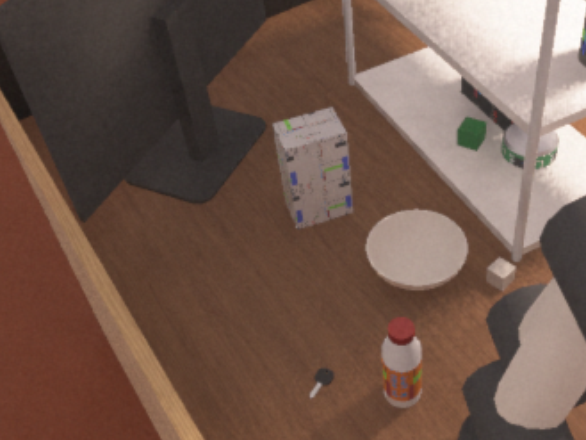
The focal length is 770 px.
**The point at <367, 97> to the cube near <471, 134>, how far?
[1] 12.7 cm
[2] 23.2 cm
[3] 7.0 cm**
2

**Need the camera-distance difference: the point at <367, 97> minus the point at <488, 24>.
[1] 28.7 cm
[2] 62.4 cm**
1

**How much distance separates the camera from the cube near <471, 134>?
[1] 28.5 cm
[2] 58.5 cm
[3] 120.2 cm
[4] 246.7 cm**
3

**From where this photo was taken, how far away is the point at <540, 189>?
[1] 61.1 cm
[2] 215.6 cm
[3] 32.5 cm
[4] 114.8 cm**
4

